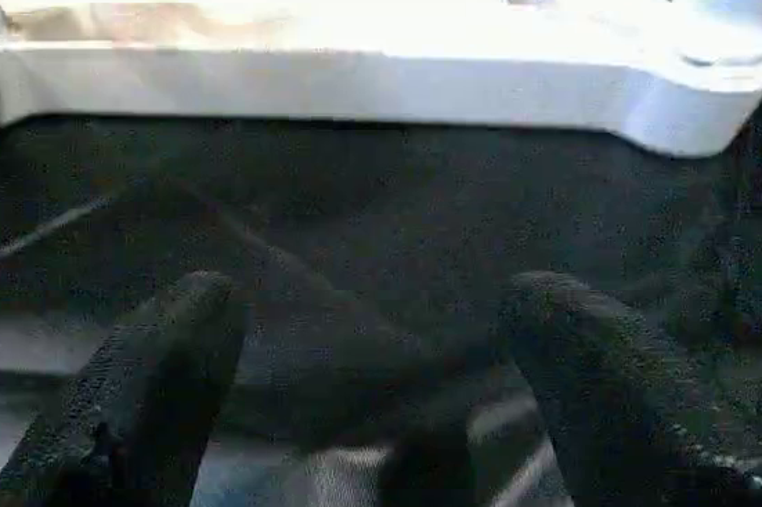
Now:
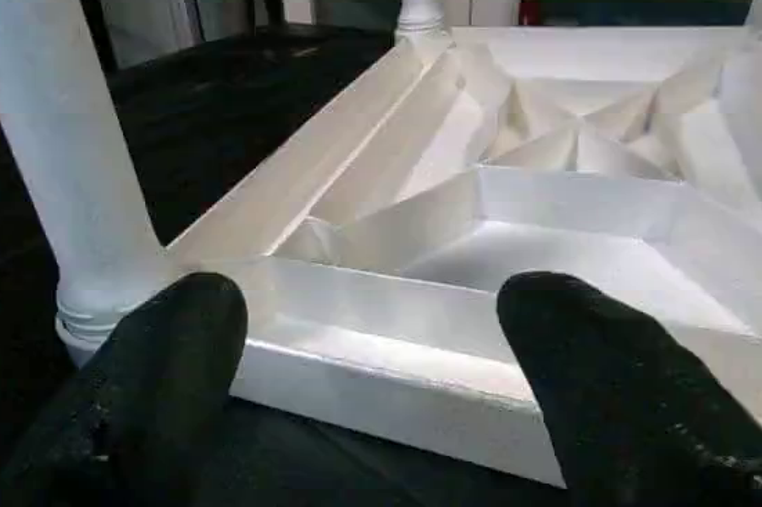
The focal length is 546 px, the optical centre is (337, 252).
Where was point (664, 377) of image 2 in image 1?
on the gripper
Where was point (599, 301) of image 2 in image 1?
on the gripper
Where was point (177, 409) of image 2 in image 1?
on the gripper
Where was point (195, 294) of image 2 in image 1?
on the gripper
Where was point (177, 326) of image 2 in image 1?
on the gripper
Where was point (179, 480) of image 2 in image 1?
on the gripper
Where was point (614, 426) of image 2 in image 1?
on the gripper
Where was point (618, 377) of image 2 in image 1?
on the gripper
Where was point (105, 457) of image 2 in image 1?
on the gripper
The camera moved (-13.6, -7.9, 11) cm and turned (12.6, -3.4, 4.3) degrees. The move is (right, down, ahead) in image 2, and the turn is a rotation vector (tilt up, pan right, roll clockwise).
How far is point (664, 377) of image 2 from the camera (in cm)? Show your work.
Match in image 1: it moves with the camera, so can't triangulate
Estimated depth ≈ 6.7 cm
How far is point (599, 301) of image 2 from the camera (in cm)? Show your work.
Match in image 1: it moves with the camera, so can't triangulate
Estimated depth ≈ 8.5 cm
